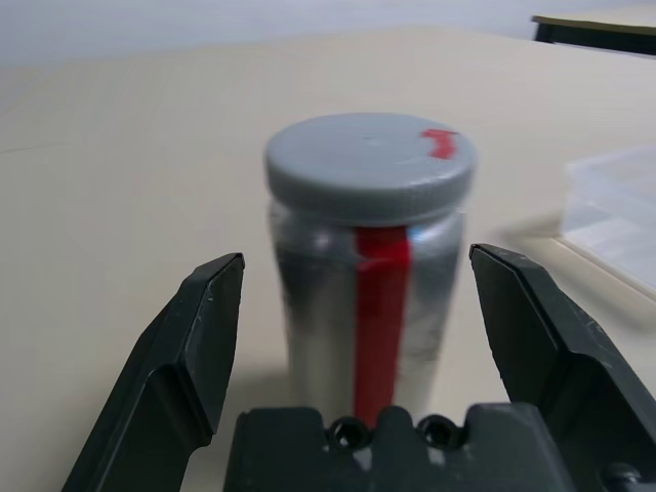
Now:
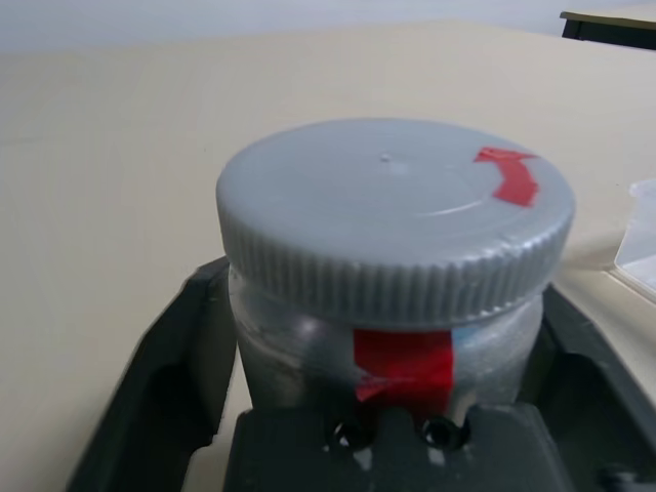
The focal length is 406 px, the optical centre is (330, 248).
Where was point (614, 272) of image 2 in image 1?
[560, 238]
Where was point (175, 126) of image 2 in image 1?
[175, 128]
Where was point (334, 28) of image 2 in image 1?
[318, 34]
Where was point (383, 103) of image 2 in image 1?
[366, 103]
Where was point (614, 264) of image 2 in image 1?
[559, 233]
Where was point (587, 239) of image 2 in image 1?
[541, 214]
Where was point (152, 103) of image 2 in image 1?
[150, 107]
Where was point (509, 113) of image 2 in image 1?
[480, 110]
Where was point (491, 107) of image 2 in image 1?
[463, 105]
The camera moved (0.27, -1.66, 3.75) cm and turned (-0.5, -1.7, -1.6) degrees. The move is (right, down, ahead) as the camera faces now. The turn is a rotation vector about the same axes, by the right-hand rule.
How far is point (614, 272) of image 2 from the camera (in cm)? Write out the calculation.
In image 1: (560, 238)
Lens distortion: small
Without the rotation = (560, 238) rotated by (0.5, 1.7, 1.6) degrees = (576, 241)
Parallax in x = 576 - 614 = -38 px
Pixels from centre = 576 - 330 = 246 px
Depth = (focal length × move right - pixels from centre × move ahead) / parallax = (406 × 0.27 - 246 × 3.75) / (-38) = (109.62 - 922.5) / (-38) = -812.88 / (-38) = 21.4 cm
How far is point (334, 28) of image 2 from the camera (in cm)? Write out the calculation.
In image 1: (318, 34)
Lens distortion: small
Without the rotation = (318, 34) rotated by (0.5, 1.7, 1.6) degrees = (336, 29)
Parallax in x = 336 - 334 = 2 px, too small to triangulate
Estimated depth ≈ 85.9 cm
